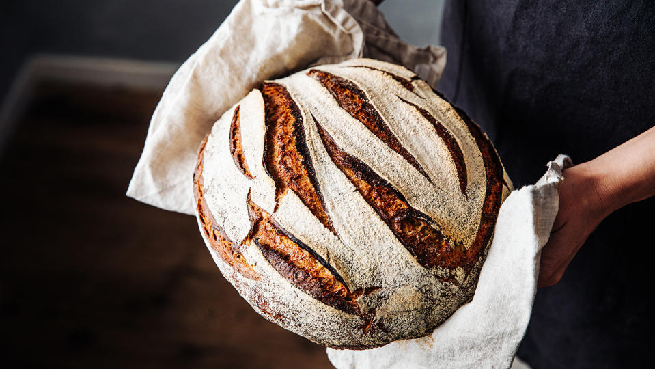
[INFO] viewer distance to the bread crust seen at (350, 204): 0.57 m
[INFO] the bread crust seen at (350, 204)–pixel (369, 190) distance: 0.02 m
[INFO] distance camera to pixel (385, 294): 0.58 m
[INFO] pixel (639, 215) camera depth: 0.77 m
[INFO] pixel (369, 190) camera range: 0.58 m
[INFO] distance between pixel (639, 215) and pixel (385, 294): 0.35 m
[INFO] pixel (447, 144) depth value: 0.60 m
